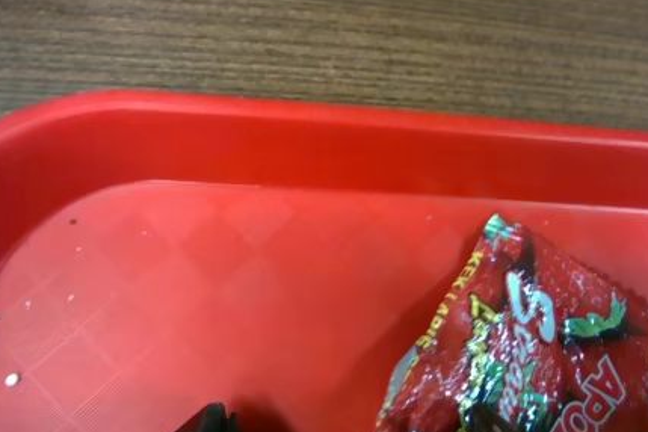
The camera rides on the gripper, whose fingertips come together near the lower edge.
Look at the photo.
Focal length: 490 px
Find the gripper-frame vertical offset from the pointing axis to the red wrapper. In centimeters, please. 1.2 up
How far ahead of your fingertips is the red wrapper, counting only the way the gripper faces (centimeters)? 1.1
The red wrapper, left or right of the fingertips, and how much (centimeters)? 4.1 to the right
